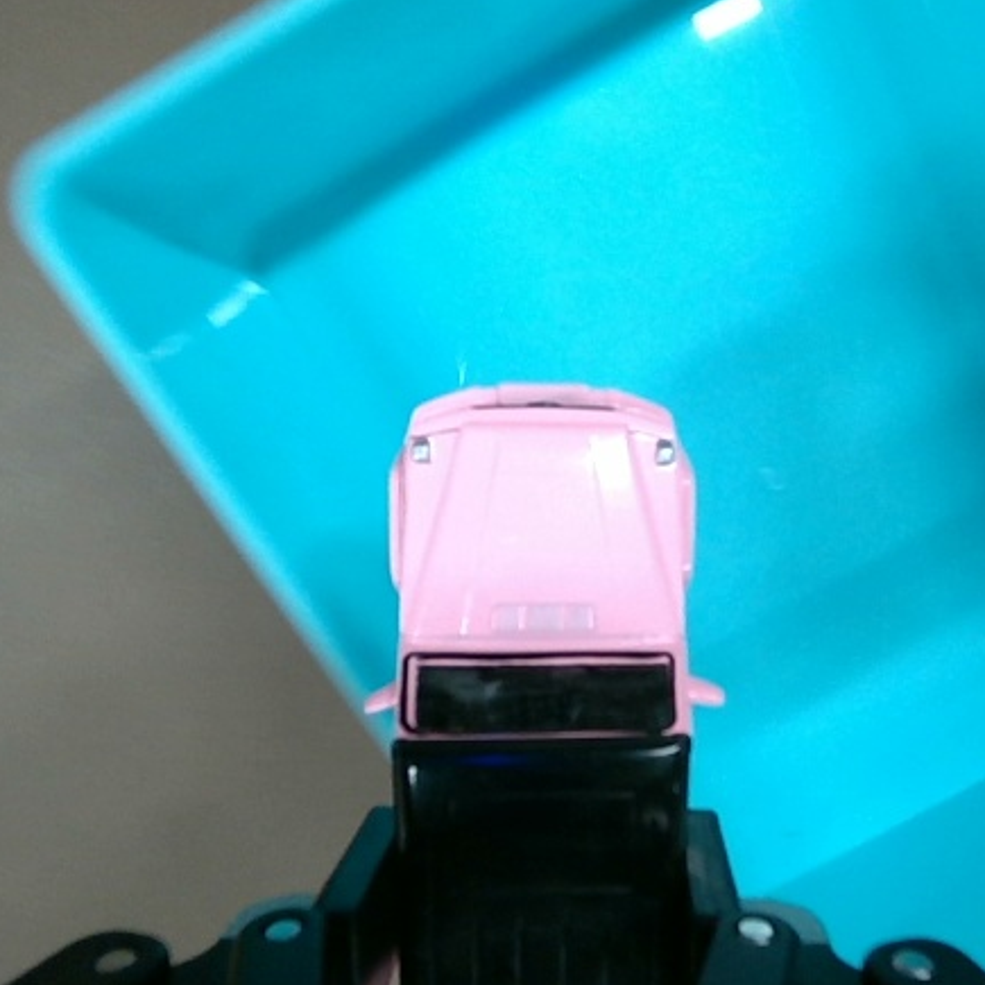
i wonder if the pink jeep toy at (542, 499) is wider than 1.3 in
yes
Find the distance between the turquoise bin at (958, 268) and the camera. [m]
0.276
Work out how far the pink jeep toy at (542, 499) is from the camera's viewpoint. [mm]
145
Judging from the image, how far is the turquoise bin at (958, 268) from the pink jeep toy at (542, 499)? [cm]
19.6
